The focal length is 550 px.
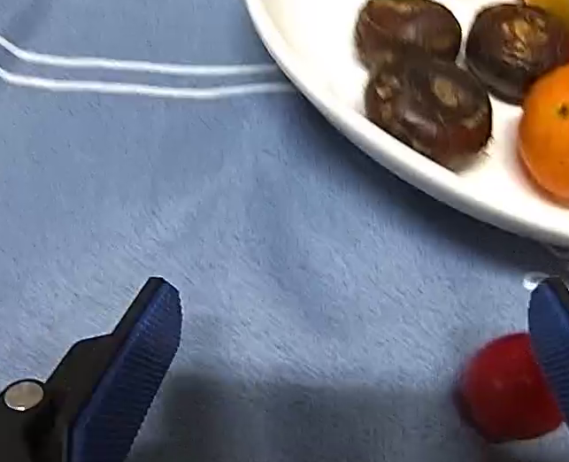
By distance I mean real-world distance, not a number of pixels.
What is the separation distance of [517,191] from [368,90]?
5.9 centimetres

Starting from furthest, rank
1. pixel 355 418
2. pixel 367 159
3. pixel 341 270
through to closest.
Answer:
pixel 367 159, pixel 341 270, pixel 355 418

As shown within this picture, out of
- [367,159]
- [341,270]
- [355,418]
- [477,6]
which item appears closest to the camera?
[355,418]

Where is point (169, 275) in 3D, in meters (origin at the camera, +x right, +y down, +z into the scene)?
(-0.033, 0.013, 0.155)

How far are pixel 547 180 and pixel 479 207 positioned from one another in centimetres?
4.0

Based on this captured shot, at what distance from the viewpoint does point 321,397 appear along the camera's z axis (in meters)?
0.139

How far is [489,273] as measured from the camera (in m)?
0.158

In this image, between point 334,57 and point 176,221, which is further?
point 334,57

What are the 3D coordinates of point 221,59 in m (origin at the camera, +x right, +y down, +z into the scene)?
(-0.026, -0.066, 0.205)

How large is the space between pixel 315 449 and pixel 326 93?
0.095m

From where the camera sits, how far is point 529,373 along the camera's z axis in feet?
0.384

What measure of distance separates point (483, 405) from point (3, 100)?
19.1 centimetres

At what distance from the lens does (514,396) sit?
0.386ft

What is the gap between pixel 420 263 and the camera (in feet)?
0.523

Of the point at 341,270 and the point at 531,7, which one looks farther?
the point at 531,7

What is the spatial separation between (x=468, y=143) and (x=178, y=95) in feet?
0.343

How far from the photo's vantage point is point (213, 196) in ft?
0.557

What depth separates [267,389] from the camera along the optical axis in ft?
0.456

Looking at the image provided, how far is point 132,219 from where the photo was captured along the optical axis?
16.4 cm

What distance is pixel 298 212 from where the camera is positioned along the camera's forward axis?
0.550ft

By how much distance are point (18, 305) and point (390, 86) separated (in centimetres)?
12.9

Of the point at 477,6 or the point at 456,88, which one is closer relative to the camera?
the point at 456,88

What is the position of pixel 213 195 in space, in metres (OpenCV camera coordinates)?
(-0.022, -0.011, 0.170)
